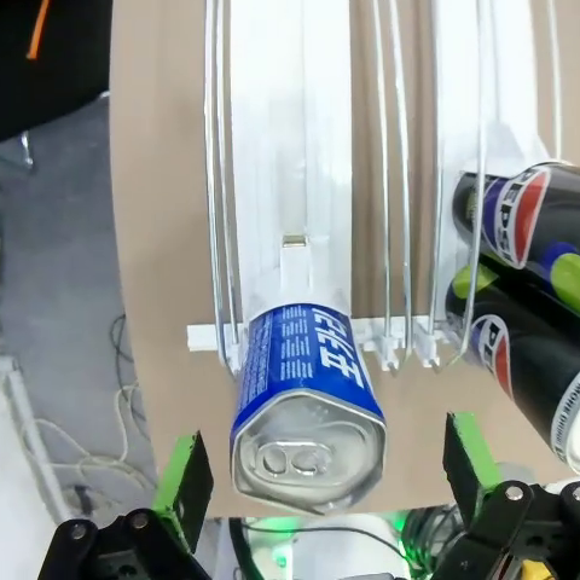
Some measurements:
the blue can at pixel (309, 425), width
Close to 4.6 centimeters.
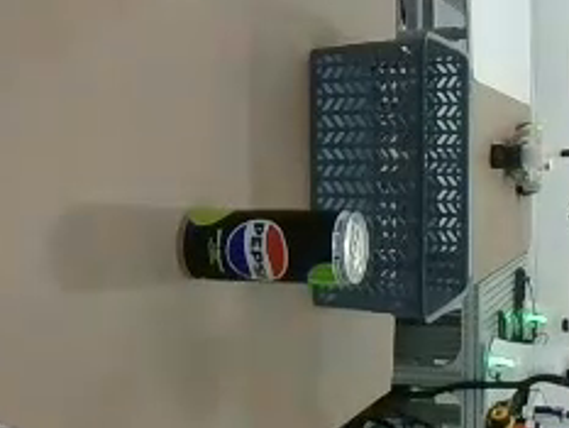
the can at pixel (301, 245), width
Close to 5.2 centimeters.
